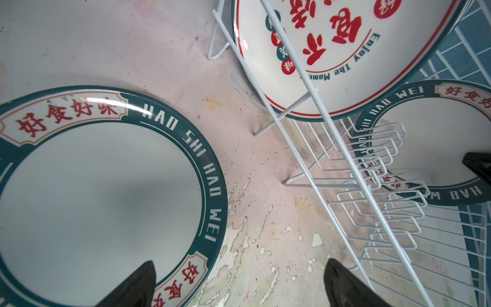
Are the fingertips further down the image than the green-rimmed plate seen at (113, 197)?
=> yes
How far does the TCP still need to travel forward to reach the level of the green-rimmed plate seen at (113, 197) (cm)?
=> 6.7
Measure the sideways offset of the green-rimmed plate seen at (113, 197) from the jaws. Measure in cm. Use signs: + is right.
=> -11.1
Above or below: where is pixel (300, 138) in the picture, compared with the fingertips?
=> above
